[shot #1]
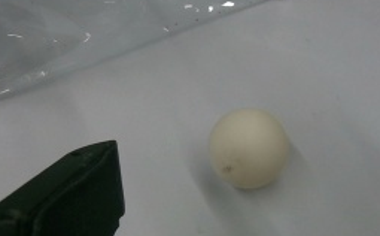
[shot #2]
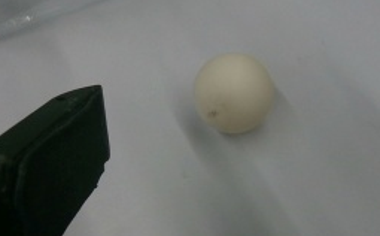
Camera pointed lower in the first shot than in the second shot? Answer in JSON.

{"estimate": "no"}

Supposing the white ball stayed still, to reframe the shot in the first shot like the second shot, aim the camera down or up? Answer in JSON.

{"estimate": "down"}

